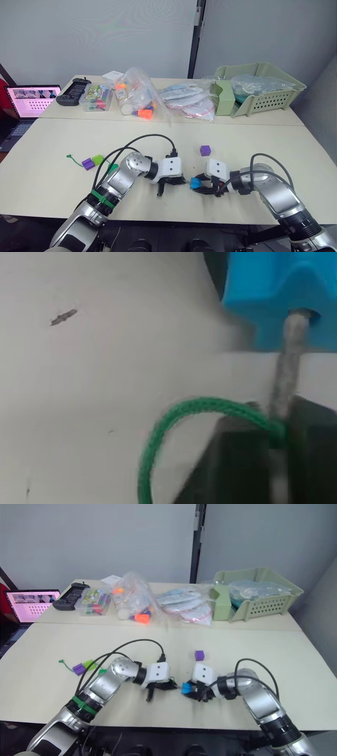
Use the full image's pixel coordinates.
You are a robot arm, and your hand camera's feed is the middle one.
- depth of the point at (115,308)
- 124 millimeters
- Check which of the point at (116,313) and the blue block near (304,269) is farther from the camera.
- the point at (116,313)
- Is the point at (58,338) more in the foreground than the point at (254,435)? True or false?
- false
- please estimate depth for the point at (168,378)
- 110 millimeters
